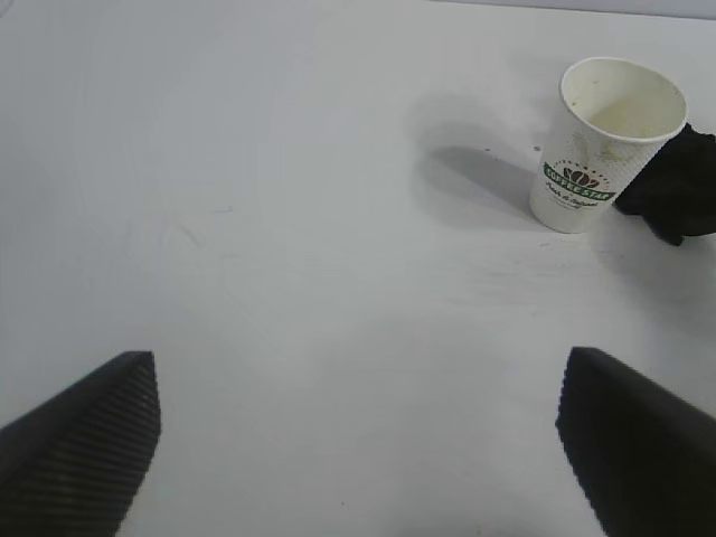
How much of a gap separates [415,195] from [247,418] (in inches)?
8.94

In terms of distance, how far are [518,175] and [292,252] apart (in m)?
0.211

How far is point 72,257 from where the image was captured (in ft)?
1.408

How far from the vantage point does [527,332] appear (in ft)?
1.356

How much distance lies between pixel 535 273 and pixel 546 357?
0.071 metres

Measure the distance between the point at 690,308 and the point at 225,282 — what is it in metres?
0.346

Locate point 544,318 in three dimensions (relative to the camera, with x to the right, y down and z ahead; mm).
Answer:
(130, 47, 422)

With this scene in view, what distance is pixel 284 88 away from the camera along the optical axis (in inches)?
21.97

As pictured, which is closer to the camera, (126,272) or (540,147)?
(126,272)

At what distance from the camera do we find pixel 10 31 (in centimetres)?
58.3

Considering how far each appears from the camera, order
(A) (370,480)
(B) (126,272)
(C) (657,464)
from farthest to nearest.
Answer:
(B) (126,272)
(A) (370,480)
(C) (657,464)

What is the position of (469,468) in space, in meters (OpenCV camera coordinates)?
(0.064, 0.131, 0.355)

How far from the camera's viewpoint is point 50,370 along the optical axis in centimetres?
37.7

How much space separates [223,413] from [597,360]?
29.9cm

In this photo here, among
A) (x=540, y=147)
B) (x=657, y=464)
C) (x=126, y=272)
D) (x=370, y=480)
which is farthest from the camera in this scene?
(x=540, y=147)

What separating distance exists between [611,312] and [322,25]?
16.45 inches

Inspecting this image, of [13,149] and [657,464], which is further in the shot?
[13,149]

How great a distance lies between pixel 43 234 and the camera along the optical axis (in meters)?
0.440

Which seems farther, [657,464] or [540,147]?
[540,147]

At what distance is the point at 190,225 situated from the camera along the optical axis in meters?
0.453

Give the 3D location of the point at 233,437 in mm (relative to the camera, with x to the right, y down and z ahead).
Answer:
(-82, 114, 358)

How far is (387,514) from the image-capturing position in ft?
1.108

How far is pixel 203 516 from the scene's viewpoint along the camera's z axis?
33.2 centimetres
